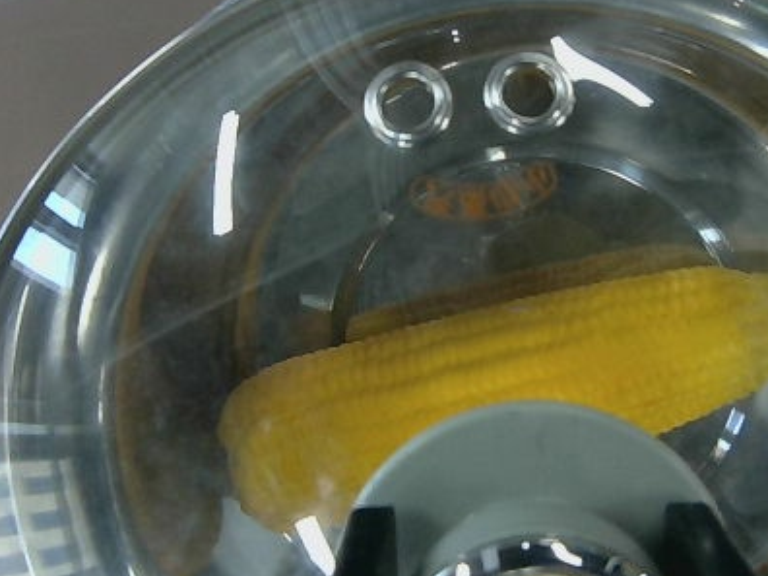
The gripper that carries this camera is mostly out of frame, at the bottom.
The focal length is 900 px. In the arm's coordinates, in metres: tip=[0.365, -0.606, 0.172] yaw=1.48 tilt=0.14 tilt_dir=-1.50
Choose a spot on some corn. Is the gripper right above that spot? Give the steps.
Corn: pixel (662, 348)
Where the gripper would land: (530, 552)
Gap right in the picture ~ 0.030 m
Gap up in the picture ~ 0.017 m
Picture right, in the arm's axes = (cos(yaw), sin(yaw)) = (cos(1.48), sin(1.48)) = (0.091, 0.996)
Picture up, in the arm's axes = (-sin(yaw), cos(yaw)) = (-0.996, 0.091)
Move = gap right * picture right + gap up * picture up = 0.030 * (0.091, 0.996) + 0.017 * (-0.996, 0.091) = (-0.014, 0.031) m
Goal = tip + move = (0.365, -0.606) + (-0.014, 0.031) = (0.351, -0.575) m
Length of the move = sqrt((-0.014)**2 + 0.031**2) = 0.034 m
Lined up (within 0.02 m)? 0.034 >= 0.02, so no
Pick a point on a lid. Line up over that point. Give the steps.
Lid: pixel (739, 229)
Where the gripper would land: (530, 552)
Gap right in the picture ~ 0.050 m
Gap up in the picture ~ 0.046 m
Picture right, in the arm's axes = (cos(yaw), sin(yaw)) = (cos(1.48), sin(1.48)) = (0.091, 0.996)
Picture up, in the arm's axes = (-sin(yaw), cos(yaw)) = (-0.996, 0.091)
Move = gap right * picture right + gap up * picture up = 0.050 * (0.091, 0.996) + 0.046 * (-0.996, 0.091) = (-0.041, 0.054) m
Goal = tip + move = (0.365, -0.606) + (-0.041, 0.054) = (0.324, -0.552) m
Length of the move = sqrt((-0.041)**2 + 0.054**2) = 0.068 m
Lined up before moving (within 0.02 m)? 0.068 >= 0.02, so no
